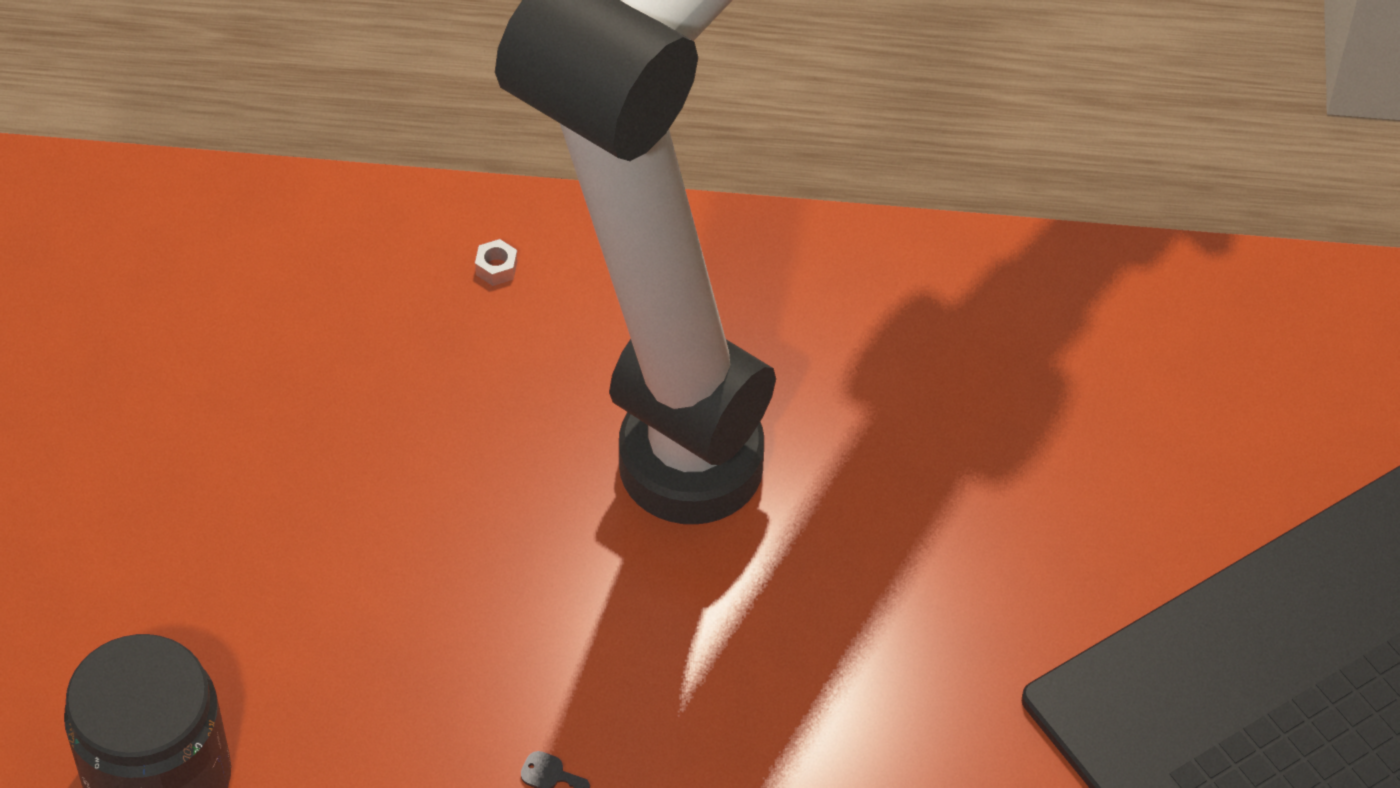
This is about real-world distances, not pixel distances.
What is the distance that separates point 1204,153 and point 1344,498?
3.869 ft

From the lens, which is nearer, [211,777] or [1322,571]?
[211,777]

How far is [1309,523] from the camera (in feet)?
6.741

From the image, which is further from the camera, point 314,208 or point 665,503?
point 314,208

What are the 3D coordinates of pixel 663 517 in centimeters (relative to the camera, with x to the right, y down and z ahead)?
(-2.3, 7.9, 205.7)

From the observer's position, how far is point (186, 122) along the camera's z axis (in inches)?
126.33

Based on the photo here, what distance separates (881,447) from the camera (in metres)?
2.099

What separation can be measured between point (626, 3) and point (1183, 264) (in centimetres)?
65.9

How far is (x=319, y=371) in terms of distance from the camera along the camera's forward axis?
83.76 inches

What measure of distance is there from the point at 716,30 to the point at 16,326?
127.8 cm

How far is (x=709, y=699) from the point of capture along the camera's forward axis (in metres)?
1.989

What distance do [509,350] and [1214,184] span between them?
1231 mm

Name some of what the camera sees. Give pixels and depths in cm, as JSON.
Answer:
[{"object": "jar", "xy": [145, 718], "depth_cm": 185.9}, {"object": "nut", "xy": [494, 253], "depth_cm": 217.7}]

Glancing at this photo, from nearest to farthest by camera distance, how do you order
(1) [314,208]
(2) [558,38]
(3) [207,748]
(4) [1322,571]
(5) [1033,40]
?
1. (2) [558,38]
2. (3) [207,748]
3. (4) [1322,571]
4. (1) [314,208]
5. (5) [1033,40]

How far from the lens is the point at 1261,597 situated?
2.022 metres

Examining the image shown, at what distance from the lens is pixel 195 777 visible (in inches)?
74.30

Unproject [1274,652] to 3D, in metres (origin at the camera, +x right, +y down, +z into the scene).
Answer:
(0.355, 0.160, 2.000)

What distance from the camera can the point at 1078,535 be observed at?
206.1cm
